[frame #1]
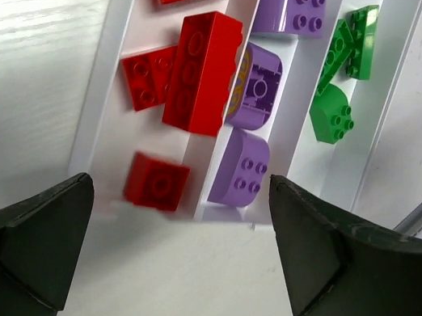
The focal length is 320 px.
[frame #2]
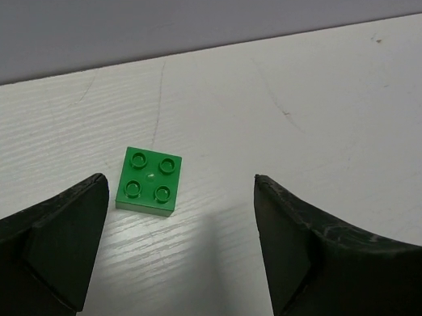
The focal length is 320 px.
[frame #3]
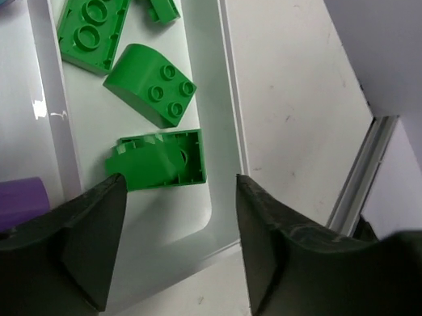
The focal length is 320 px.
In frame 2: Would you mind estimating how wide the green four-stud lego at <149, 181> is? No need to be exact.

0.03 meters.

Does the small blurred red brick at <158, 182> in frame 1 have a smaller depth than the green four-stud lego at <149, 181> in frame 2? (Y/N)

N.

